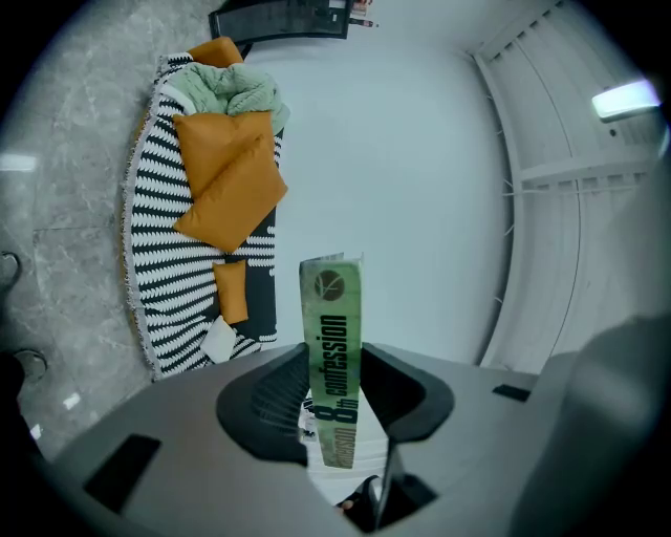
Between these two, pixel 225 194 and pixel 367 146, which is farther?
pixel 367 146

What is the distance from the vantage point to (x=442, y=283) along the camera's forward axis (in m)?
1.01

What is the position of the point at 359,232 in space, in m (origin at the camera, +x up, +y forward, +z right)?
(0.209, 0.936, 0.139)

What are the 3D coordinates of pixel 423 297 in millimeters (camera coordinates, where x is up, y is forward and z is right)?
(-212, 1014, 606)

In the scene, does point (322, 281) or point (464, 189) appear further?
point (464, 189)

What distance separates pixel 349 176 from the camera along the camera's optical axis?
0.89 metres

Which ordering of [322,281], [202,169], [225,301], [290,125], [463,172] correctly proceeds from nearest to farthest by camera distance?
1. [322,281]
2. [202,169]
3. [225,301]
4. [290,125]
5. [463,172]

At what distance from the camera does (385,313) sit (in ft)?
3.32

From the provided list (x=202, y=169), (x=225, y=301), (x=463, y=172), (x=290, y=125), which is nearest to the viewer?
(x=202, y=169)

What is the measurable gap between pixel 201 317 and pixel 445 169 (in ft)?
5.63

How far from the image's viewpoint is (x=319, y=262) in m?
0.09

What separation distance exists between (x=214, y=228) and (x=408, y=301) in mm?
1145

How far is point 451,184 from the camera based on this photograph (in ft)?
3.04

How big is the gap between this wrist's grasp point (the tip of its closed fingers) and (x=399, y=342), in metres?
1.16

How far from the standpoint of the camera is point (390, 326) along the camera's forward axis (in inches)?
40.39

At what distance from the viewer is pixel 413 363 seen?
0.07 metres

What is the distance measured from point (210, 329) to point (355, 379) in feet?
2.83

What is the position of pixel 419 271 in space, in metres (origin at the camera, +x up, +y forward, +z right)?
(-0.028, 0.990, 0.562)

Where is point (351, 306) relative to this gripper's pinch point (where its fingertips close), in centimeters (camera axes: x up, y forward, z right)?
(2.9, -1.6, 0.2)

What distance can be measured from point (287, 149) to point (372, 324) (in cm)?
126.3

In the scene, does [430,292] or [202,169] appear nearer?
[202,169]

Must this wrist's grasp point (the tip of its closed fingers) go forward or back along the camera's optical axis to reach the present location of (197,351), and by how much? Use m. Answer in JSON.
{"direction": "forward", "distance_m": 0.410}

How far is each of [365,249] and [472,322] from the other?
115.6 centimetres

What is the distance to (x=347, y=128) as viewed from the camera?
84.5 centimetres

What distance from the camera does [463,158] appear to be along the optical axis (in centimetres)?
90.2

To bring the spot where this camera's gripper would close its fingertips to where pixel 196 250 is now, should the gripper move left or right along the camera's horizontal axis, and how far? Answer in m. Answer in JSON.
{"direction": "left", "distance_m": 0.575}

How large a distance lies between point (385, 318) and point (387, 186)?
86.3 centimetres
